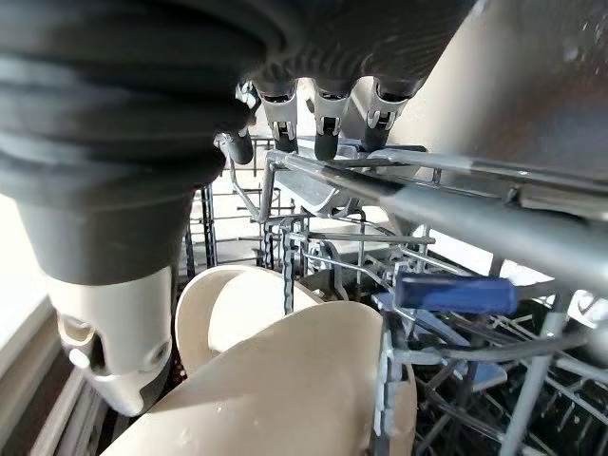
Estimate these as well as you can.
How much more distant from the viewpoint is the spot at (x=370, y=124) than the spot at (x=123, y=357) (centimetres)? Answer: 8.0
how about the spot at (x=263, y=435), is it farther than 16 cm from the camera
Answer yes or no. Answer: no
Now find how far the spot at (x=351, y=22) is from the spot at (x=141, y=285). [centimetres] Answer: 7.2
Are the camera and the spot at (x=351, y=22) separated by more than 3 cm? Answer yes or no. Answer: yes
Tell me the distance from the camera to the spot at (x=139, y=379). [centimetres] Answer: 8.4
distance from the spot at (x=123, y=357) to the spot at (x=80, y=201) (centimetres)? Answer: 4.5
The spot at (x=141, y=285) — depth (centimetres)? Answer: 6.9
